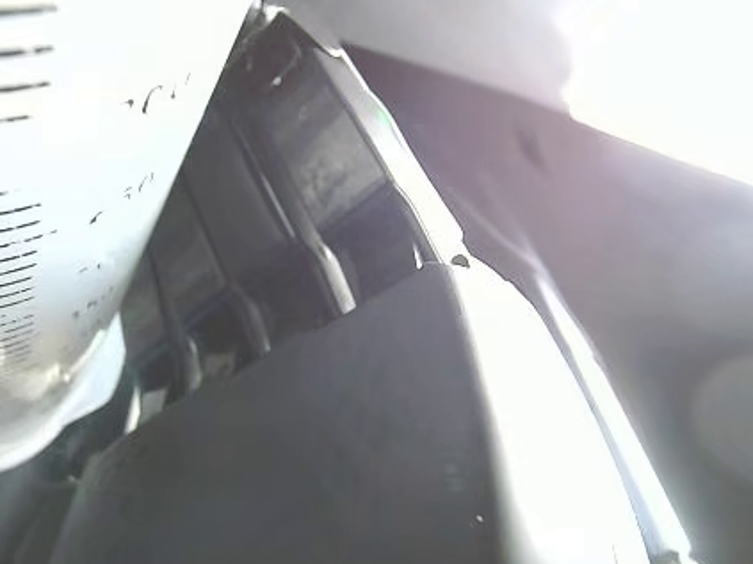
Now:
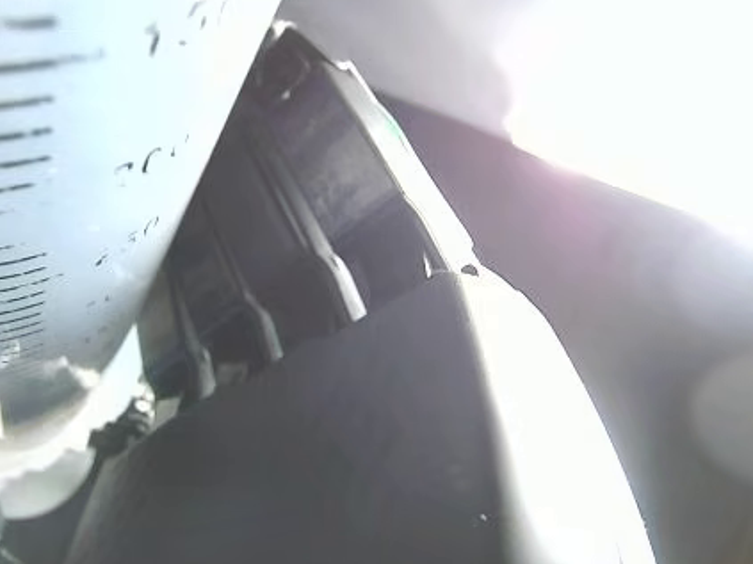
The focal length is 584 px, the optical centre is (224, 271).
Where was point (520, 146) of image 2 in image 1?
[578, 119]
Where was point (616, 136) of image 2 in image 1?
[681, 104]
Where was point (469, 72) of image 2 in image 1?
[522, 39]
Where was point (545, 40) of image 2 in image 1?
[608, 1]
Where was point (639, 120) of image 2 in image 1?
[708, 85]
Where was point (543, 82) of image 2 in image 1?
[604, 48]
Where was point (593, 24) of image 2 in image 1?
out of view
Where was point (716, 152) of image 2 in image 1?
out of view
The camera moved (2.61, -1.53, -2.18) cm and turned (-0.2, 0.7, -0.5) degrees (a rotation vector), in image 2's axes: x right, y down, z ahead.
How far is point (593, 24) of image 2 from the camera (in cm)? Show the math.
Same point in image 1: out of view, so can't triangulate
Depth ≈ 37.7 cm
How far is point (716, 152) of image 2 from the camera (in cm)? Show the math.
Same point in image 1: out of view, so can't triangulate
Depth ≈ 39.3 cm
